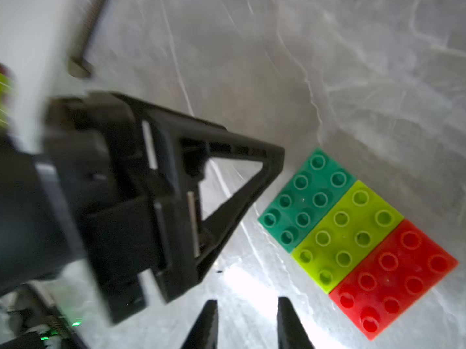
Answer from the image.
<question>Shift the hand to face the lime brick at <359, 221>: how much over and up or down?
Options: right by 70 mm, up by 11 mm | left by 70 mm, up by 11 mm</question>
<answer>right by 70 mm, up by 11 mm</answer>
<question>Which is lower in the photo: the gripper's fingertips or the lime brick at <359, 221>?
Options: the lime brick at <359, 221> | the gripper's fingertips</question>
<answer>the gripper's fingertips</answer>
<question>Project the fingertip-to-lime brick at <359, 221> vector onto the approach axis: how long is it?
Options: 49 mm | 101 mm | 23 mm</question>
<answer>49 mm</answer>
